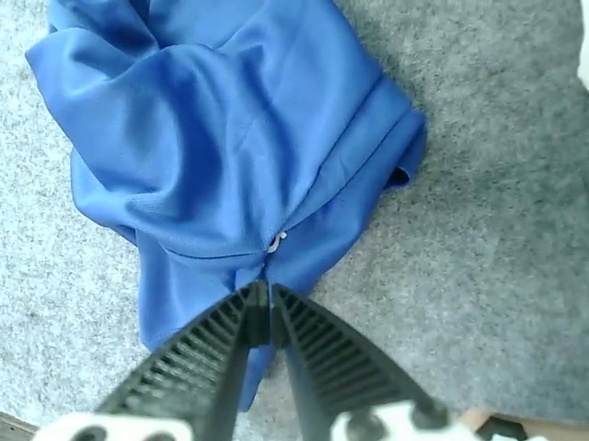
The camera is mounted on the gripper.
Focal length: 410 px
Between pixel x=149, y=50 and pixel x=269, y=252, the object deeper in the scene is pixel x=149, y=50.
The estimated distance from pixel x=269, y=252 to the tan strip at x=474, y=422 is 12.4 centimetres.
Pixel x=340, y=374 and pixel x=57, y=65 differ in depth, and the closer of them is pixel x=340, y=374.
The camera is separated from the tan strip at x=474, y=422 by 19.3 centimetres.
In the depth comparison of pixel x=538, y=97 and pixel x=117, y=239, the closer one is pixel x=538, y=97.
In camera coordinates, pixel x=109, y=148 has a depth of 17.4 centimetres.
